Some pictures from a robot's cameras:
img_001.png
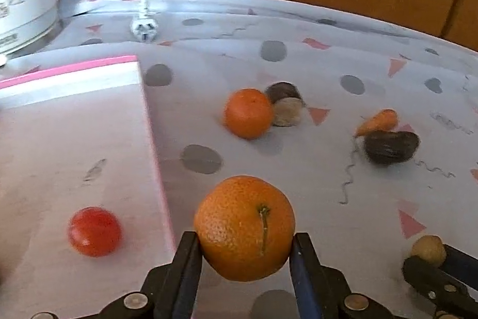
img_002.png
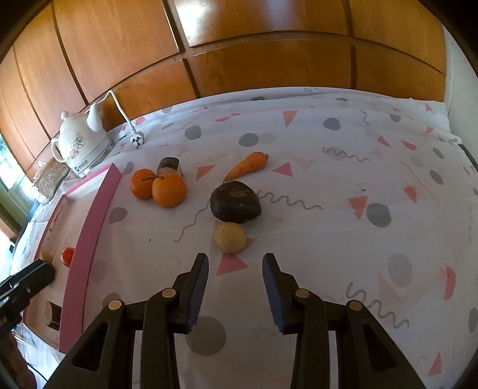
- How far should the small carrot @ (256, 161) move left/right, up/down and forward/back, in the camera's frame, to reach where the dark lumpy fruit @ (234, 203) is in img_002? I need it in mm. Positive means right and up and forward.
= -25, -50, -50
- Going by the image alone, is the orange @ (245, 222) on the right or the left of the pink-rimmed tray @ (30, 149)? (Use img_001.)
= right
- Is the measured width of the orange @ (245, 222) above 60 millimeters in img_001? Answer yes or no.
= No
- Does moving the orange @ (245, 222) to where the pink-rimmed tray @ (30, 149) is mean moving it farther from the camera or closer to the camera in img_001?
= farther
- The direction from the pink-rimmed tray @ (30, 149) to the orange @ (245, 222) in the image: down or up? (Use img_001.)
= down
